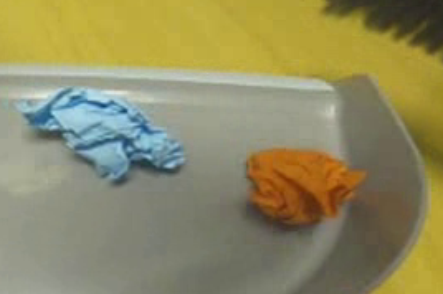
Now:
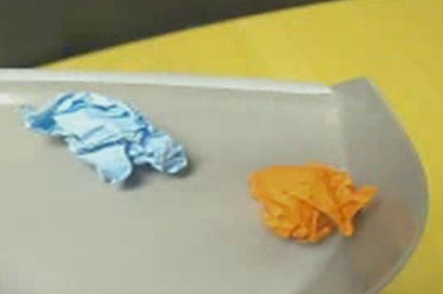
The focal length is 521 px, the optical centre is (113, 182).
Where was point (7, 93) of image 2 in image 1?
moved
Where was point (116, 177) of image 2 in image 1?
moved
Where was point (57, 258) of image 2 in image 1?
moved
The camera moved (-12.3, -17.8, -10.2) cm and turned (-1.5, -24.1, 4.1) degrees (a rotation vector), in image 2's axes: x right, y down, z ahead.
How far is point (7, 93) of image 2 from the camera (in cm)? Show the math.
Match in image 1: it moved, so can't triangulate
Estimated depth ≈ 20.6 cm
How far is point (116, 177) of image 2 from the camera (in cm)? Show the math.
Match in image 1: it moved, so can't triangulate
Estimated depth ≈ 18.2 cm
